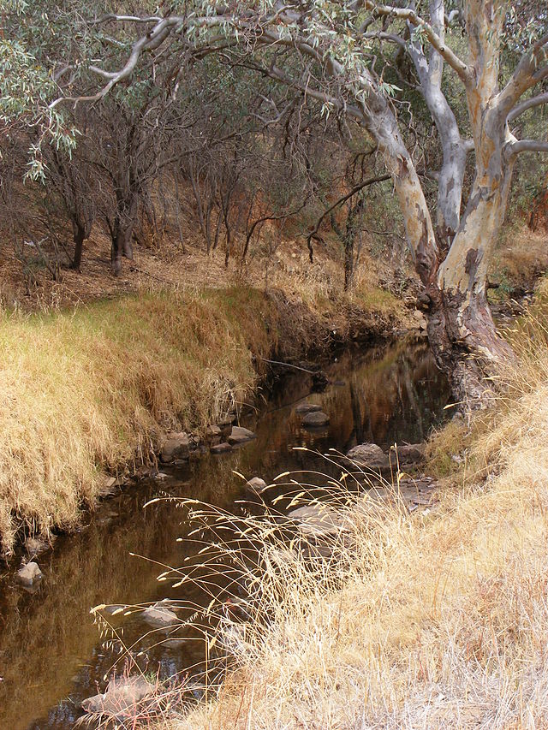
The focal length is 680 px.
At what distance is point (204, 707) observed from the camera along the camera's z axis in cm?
368

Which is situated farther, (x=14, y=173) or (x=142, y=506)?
(x=14, y=173)

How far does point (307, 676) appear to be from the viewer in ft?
9.89

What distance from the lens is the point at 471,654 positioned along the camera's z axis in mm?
2857

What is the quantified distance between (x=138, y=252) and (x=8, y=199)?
5272 mm

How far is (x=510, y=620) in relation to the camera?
297cm

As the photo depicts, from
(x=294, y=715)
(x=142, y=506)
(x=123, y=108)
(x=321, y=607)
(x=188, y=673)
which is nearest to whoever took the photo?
(x=294, y=715)

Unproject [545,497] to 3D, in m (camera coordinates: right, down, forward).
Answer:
(1.67, 0.82, 4.21)

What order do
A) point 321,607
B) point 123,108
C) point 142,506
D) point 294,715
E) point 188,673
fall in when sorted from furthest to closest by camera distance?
1. point 123,108
2. point 142,506
3. point 188,673
4. point 321,607
5. point 294,715

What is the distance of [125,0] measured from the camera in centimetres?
1180

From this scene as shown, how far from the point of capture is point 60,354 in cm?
827

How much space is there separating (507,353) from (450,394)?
333 cm

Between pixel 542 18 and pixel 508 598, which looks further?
pixel 542 18

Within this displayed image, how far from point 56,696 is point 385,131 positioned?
729 centimetres

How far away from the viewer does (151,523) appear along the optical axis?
293 inches

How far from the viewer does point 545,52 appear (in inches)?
294

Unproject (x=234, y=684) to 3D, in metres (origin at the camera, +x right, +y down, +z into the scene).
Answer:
(-0.19, 1.53, 3.29)

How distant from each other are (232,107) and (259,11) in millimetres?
4681

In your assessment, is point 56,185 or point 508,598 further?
point 56,185

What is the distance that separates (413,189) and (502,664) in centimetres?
707

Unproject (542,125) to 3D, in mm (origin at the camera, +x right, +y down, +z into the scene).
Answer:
(5963, -5326, 15203)

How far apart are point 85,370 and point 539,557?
6.19 meters

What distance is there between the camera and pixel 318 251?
2044 centimetres
